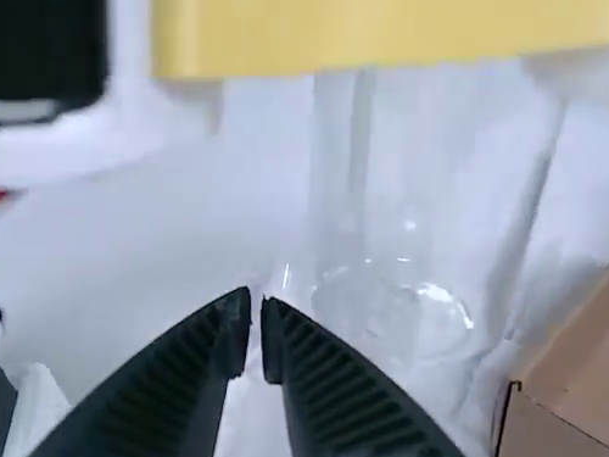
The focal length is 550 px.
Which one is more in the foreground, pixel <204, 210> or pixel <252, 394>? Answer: Pixel <252, 394>
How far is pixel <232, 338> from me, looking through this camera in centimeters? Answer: About 11.9 cm
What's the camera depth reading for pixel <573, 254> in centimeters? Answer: About 35.5 cm
